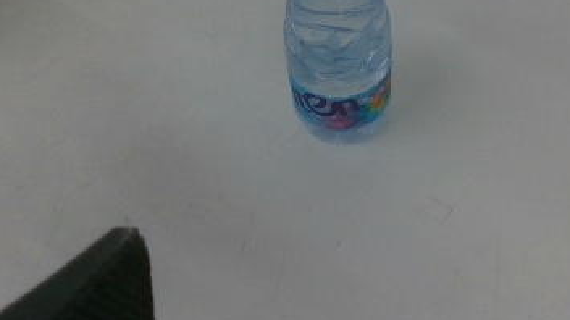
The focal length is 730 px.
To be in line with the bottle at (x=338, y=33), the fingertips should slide 0.004 metres to the left.
